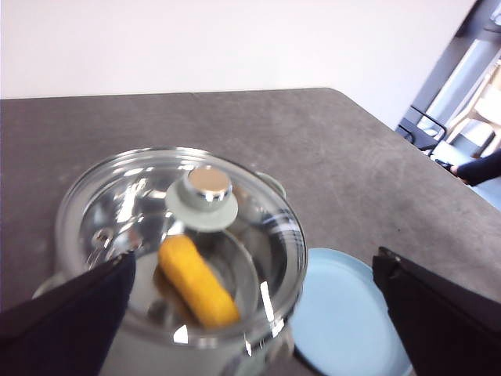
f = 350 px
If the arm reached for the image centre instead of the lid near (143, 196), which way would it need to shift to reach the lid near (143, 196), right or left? Left
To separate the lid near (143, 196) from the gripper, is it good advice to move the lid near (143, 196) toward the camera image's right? No
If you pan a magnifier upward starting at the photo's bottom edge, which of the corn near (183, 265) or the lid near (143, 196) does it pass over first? The corn
